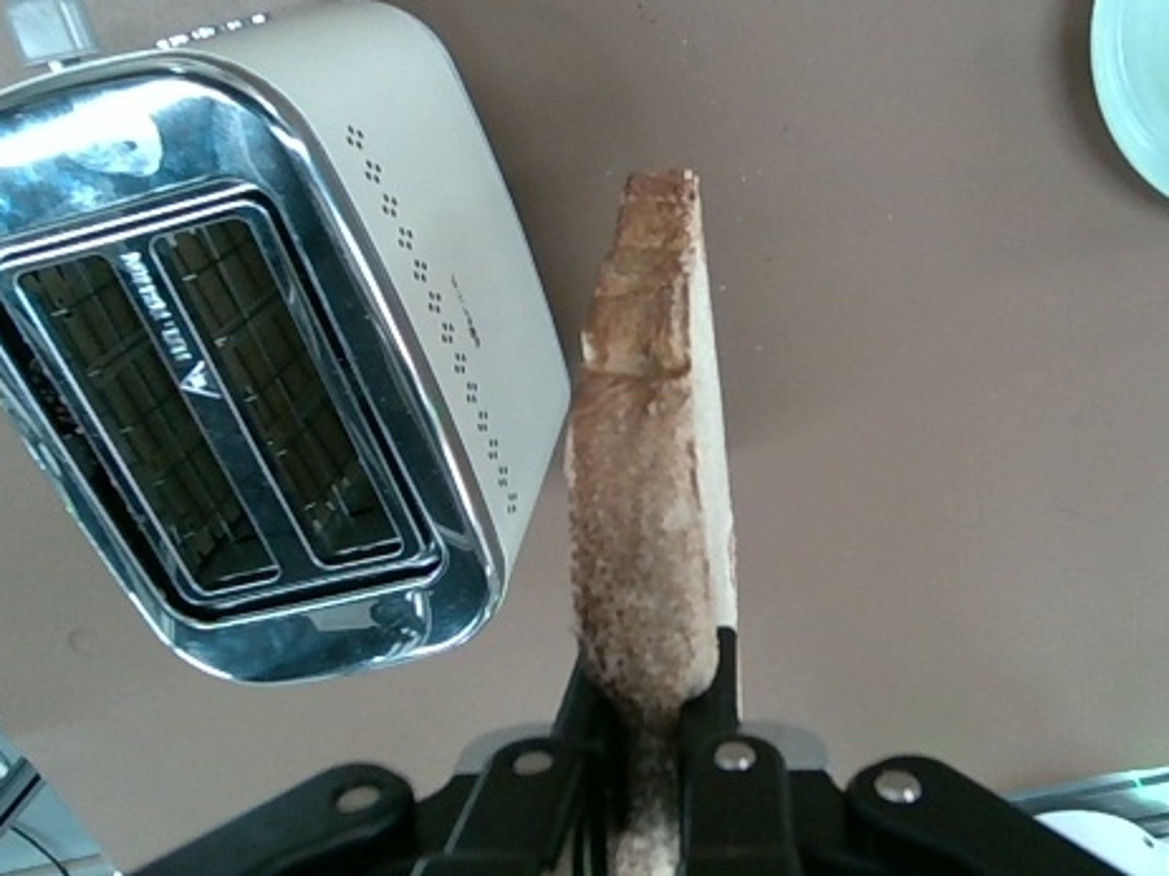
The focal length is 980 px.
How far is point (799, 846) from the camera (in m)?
0.105
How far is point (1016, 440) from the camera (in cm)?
56.1
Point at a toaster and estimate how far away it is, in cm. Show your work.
Position in the image: (228, 266)
Edge pixels: (138, 55), (402, 658)
Apparent size = √((402 − 138)² + (658 − 55)²) = 658 px
True size ≈ 24.3 cm
Depth = focal length × true size ÷ apparent size = 980 × 24.3 ÷ 658 = 36.2 cm
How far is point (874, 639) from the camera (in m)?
0.625
